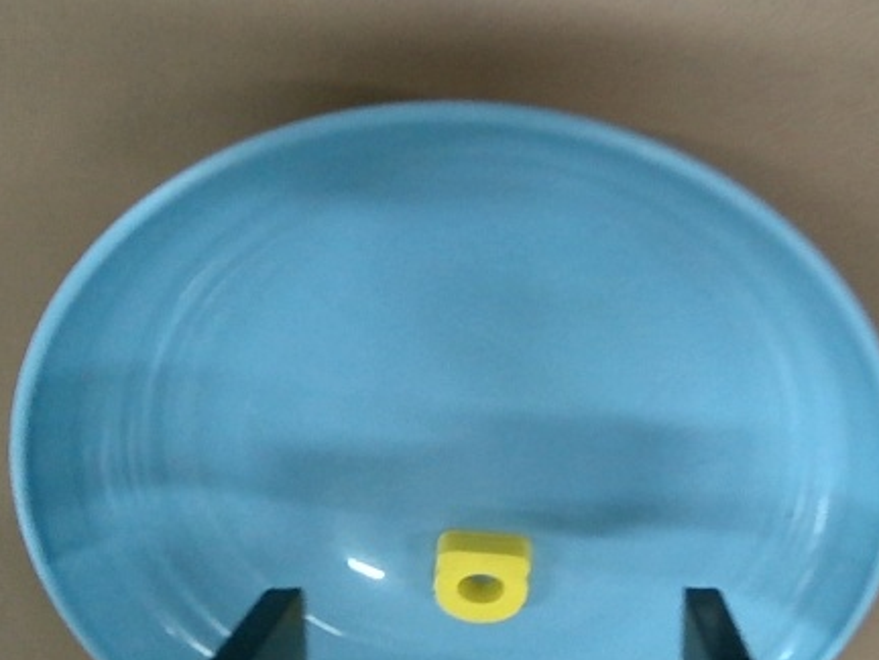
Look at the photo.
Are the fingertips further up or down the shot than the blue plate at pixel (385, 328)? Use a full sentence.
In the shot, the fingertips appear further down.

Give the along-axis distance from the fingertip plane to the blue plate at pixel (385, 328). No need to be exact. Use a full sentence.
The forward offset of the blue plate at pixel (385, 328) from the gripper's fingertips along the gripper's pointing direction is 2 cm.

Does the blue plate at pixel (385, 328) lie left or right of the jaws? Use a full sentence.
With respect to the fingers, the blue plate at pixel (385, 328) is located on the left.

